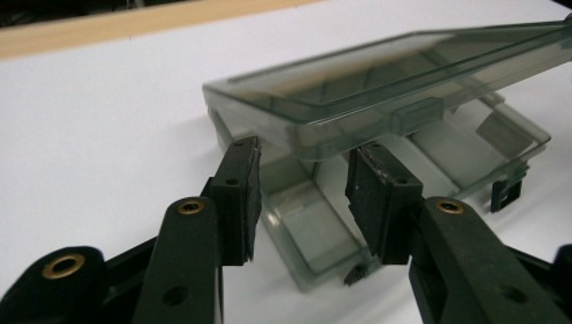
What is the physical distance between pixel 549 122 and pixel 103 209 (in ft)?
1.261

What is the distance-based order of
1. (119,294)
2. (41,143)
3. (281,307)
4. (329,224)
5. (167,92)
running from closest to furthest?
1. (119,294)
2. (281,307)
3. (329,224)
4. (41,143)
5. (167,92)

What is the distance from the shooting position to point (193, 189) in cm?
19.9

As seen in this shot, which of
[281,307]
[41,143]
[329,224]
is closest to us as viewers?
[281,307]

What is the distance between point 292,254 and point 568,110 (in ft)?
1.054

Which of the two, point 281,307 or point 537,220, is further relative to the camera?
point 537,220

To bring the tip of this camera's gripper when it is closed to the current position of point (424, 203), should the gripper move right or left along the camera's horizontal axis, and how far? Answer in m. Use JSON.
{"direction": "right", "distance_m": 0.031}

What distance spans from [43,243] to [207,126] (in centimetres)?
12.7

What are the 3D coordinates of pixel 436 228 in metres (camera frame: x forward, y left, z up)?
(0.066, -0.034, -0.015)

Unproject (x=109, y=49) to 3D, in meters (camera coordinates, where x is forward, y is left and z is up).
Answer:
(0.286, 0.174, 0.111)

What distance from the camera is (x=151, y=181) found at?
20.0 centimetres

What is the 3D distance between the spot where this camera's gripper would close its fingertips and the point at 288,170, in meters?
0.097

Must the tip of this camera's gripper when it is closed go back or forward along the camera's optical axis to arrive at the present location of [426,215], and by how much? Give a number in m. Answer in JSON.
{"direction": "back", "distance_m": 0.036}

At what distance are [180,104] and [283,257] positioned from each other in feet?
0.513

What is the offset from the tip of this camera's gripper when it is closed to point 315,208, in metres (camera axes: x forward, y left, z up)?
(0.088, -0.015, -0.036)

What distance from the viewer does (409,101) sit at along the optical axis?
0.367 feet

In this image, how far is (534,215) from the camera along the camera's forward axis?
0.687 ft

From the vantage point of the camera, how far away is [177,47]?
297 mm

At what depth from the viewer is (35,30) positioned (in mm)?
331

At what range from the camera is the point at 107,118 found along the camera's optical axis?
231 mm

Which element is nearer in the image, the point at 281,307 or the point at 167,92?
the point at 281,307

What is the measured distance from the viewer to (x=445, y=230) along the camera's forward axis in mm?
65

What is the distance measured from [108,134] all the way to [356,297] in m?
0.208

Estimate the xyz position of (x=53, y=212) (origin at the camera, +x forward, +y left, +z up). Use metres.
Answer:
(0.180, 0.144, -0.031)

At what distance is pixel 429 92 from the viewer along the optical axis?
115 millimetres

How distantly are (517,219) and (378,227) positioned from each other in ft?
0.610
